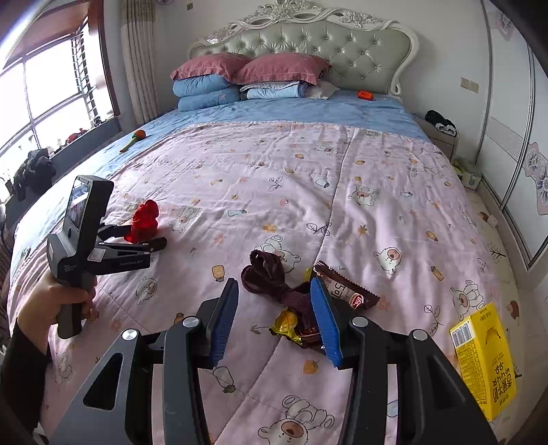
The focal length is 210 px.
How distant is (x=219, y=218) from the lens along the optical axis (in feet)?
1.00

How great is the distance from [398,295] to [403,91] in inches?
72.10

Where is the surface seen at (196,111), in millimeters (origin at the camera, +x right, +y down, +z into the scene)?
(-588, -912, 1354)

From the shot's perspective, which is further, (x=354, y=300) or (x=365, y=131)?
(x=365, y=131)

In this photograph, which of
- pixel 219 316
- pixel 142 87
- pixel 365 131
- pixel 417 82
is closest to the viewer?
pixel 219 316

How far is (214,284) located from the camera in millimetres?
221

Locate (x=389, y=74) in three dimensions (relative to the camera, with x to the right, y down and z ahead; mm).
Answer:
(889, -1180, 1080)

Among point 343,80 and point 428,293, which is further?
point 343,80

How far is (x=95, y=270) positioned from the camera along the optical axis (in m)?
0.17

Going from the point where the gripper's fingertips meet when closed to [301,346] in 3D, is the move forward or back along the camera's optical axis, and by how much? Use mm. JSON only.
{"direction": "forward", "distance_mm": 32}

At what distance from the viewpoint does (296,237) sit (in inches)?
10.35

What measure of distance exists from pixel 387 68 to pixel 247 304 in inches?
70.56

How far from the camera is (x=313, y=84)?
3.697ft

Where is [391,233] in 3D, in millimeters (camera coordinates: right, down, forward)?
(156, 5, 246)

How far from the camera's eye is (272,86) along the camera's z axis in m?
1.18

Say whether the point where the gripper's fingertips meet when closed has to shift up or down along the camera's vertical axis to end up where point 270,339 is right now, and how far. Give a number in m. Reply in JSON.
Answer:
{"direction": "down", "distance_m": 0.062}

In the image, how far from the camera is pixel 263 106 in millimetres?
1012

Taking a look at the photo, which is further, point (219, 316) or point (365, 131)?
point (365, 131)

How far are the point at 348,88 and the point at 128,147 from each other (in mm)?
1580

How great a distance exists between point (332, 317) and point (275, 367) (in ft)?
0.35

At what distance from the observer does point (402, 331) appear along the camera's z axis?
0.513 ft

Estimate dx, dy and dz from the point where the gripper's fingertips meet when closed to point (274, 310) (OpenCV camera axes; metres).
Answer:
(0.001, 0.041, 0.064)

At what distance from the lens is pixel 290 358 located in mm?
157

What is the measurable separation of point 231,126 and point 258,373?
2.432ft

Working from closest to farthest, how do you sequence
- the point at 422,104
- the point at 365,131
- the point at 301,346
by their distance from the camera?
the point at 301,346 → the point at 365,131 → the point at 422,104

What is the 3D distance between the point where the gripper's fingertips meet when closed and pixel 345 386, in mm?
109

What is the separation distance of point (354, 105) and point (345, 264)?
102.5 centimetres
